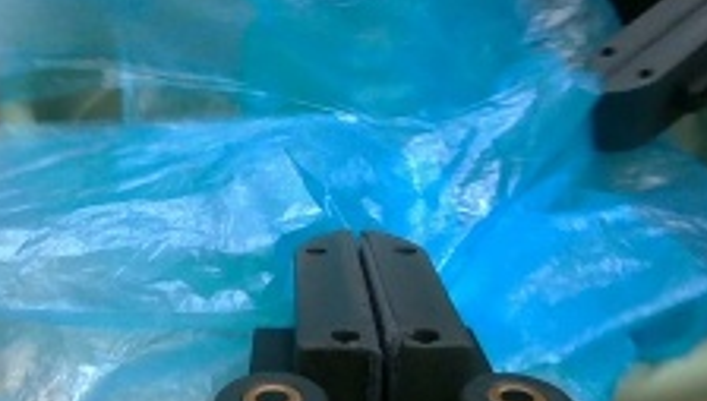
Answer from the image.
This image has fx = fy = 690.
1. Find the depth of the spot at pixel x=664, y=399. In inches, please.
Approx. 4.9 in.
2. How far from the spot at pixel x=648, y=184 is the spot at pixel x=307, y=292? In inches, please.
Approx. 4.8 in.
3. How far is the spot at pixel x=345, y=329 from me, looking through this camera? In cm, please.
Approx. 8.3 cm.
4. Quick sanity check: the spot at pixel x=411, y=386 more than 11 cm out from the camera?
Nope.
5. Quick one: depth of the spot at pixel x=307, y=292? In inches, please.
Approx. 3.6 in.
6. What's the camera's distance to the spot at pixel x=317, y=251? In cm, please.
Approx. 11.1 cm.
